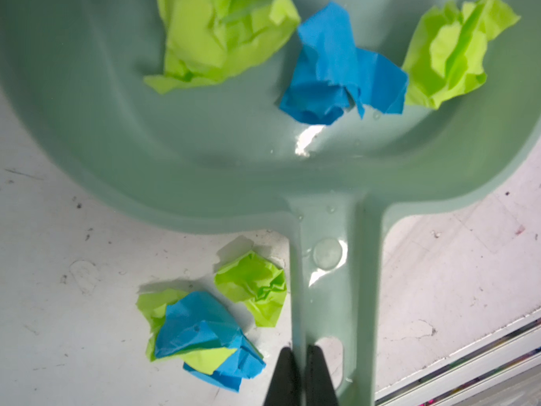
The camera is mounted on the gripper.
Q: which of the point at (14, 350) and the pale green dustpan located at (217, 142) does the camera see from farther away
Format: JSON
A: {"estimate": "point at (14, 350)"}
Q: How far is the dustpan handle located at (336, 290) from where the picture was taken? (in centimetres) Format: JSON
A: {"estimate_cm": 8.5}
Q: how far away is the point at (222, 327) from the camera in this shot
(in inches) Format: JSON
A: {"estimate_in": 4.9}
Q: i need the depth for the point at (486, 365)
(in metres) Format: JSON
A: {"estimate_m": 0.170}
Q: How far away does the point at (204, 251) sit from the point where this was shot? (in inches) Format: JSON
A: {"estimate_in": 5.0}
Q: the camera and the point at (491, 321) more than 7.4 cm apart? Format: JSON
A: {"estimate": true}
